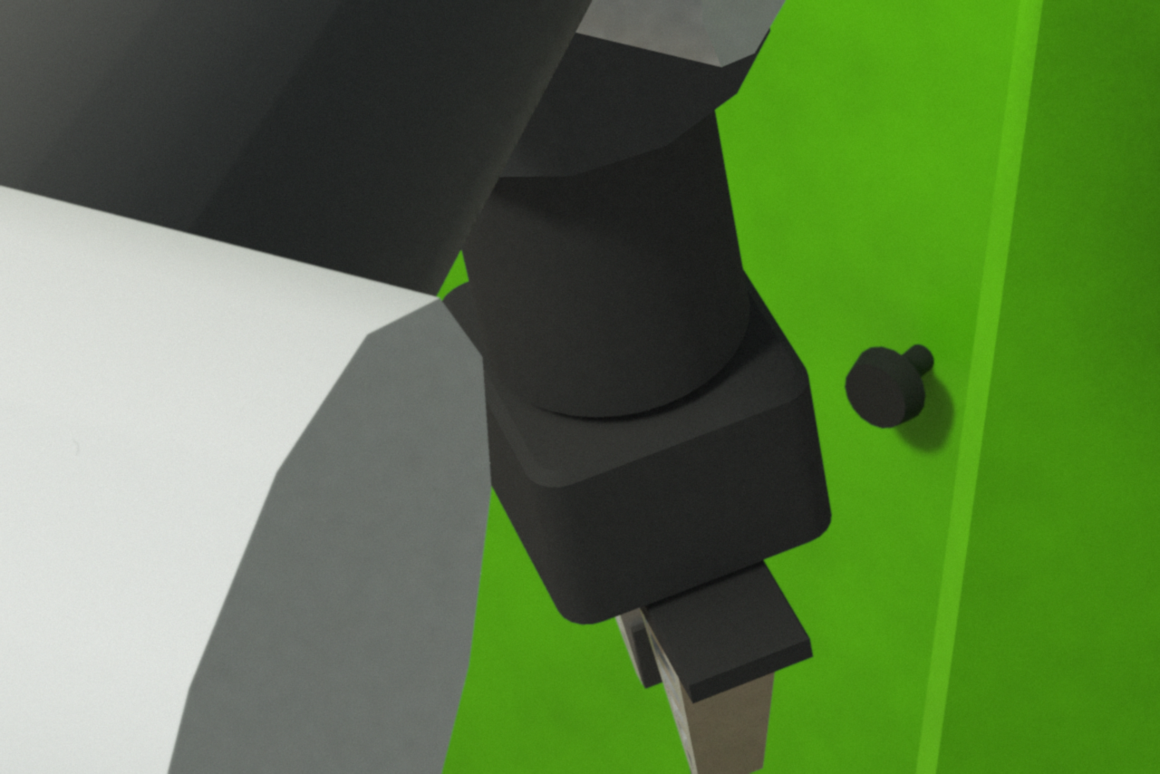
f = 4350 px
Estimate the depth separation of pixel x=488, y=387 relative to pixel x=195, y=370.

Pixel x=488, y=387 is farther by 15.8 inches.

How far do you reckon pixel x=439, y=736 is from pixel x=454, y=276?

approx 43.8 inches

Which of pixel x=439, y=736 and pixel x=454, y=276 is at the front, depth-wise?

That's pixel x=439, y=736.

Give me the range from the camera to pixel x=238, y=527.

Close to 15.0 inches.

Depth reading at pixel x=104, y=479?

About 15.1 inches from the camera.

